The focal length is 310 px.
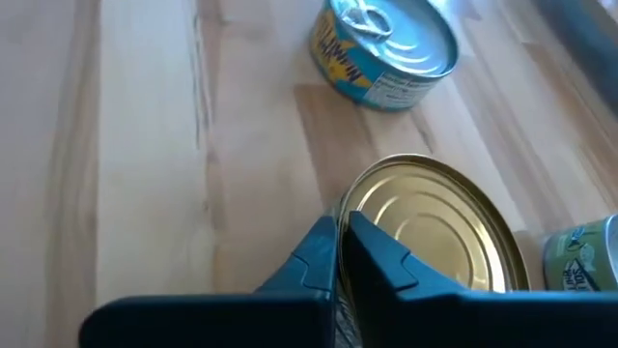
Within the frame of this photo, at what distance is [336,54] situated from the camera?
0.481ft

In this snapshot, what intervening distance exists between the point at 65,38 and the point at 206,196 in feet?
0.25

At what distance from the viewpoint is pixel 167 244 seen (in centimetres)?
9.7

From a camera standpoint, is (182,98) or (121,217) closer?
(121,217)

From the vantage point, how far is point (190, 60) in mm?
126

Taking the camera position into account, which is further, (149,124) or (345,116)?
(345,116)

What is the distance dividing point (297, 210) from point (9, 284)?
0.273ft

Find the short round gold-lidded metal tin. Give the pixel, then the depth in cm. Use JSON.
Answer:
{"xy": [436, 240], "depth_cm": 12.3}

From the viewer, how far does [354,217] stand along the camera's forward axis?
0.10 m

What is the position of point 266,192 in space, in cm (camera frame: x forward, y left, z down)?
(11.6, 1.8, 0.6)

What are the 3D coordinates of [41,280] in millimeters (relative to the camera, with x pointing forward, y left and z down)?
(83, 73, 28)

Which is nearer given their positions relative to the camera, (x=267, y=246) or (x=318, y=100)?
(x=267, y=246)

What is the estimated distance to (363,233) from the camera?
88 millimetres

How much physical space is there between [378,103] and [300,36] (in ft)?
0.17

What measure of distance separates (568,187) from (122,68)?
9.82 inches

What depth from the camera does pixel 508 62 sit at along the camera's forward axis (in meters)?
0.23

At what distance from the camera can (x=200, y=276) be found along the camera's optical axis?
3.84 inches

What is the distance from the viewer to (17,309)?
0.259 ft
